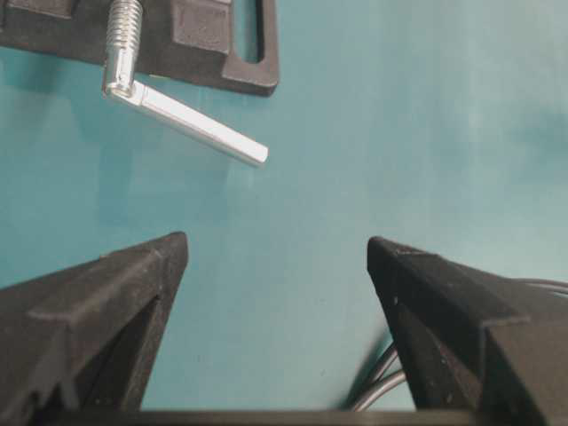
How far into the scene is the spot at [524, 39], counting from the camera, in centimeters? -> Depth: 43.1 centimeters.
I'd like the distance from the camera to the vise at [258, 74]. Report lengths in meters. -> Approximately 0.303 meters.
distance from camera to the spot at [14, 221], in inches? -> Estimated at 9.2 inches.
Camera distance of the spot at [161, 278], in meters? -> Around 0.140 meters.
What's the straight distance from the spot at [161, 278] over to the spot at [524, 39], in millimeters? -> My estimate is 394 millimeters.
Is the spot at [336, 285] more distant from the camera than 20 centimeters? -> yes
